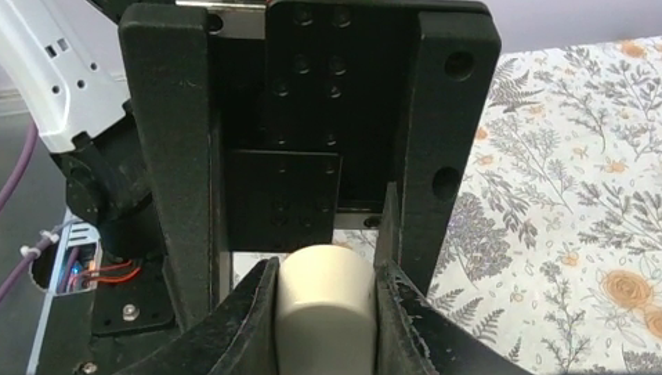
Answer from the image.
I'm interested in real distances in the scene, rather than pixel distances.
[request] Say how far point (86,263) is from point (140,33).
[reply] 46.8 centimetres
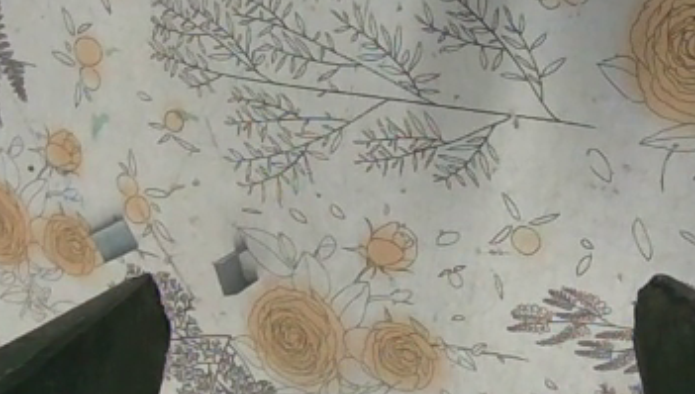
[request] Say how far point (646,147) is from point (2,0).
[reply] 24.2 centimetres
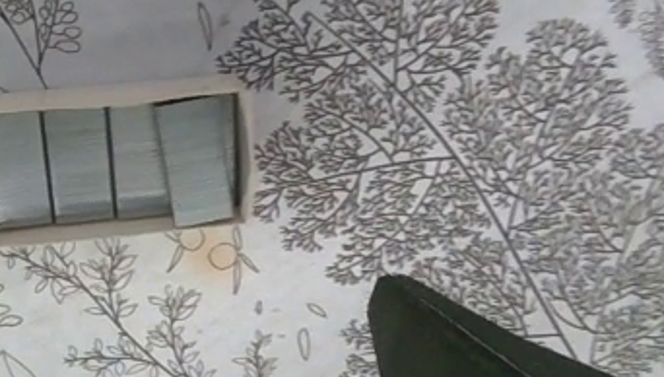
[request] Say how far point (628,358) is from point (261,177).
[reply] 11.6 centimetres
